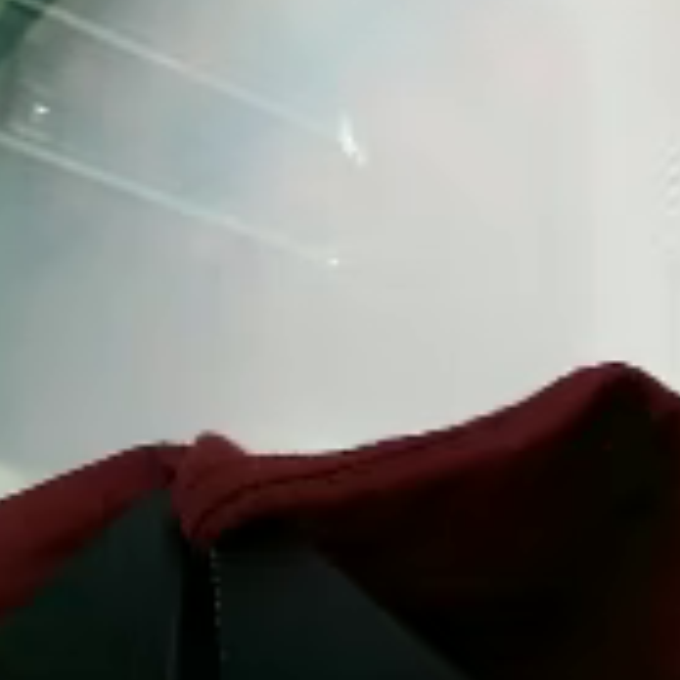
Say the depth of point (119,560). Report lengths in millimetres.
Somewhere near 128 mm.
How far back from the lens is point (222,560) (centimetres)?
Point (222,560) sits about 13.2 cm away.
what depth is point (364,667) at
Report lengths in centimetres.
Maybe 10.7 cm.
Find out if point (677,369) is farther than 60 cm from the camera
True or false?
False.
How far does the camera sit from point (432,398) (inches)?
Estimated at 11.2 in.
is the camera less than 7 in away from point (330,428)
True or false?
False.
